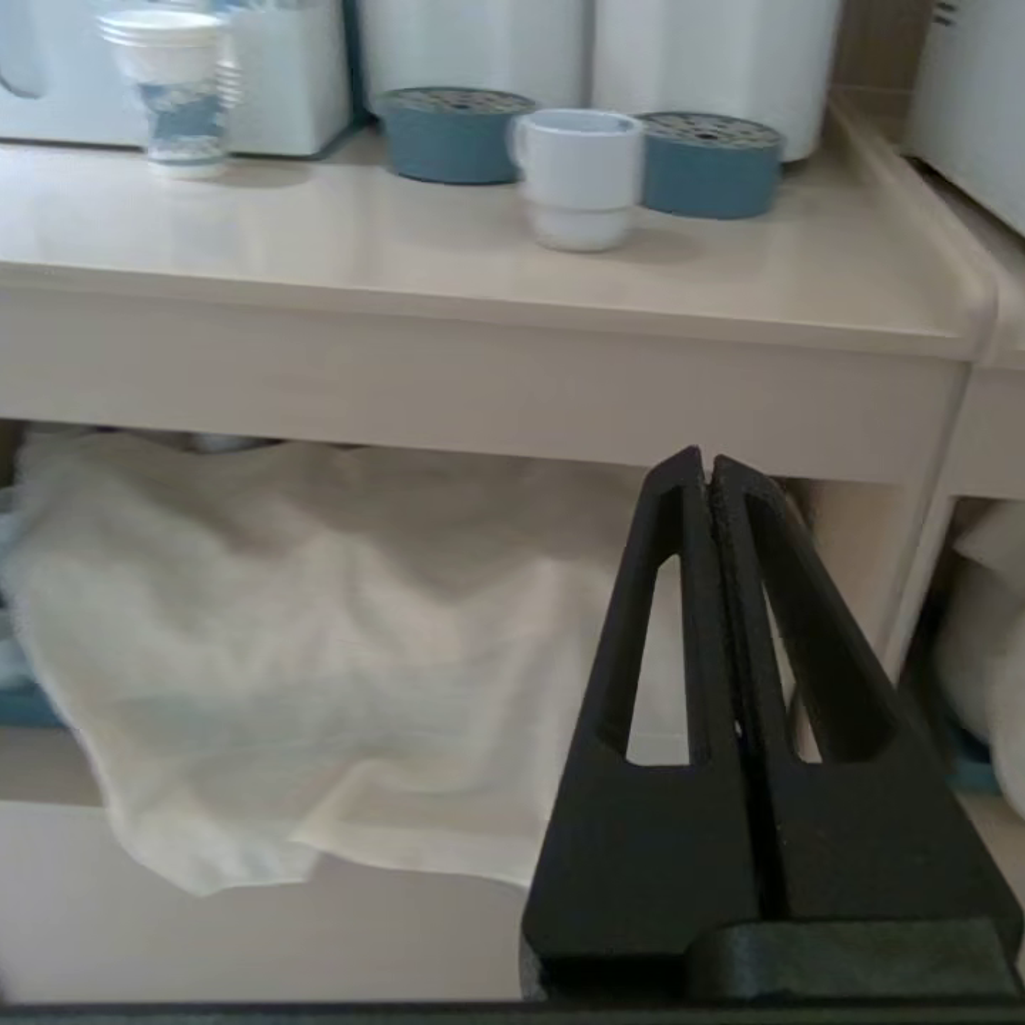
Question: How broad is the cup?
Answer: Around 2.9 inches.

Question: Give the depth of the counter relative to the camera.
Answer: Around 20.9 inches.

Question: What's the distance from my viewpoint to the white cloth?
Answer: Around 31.1 inches.

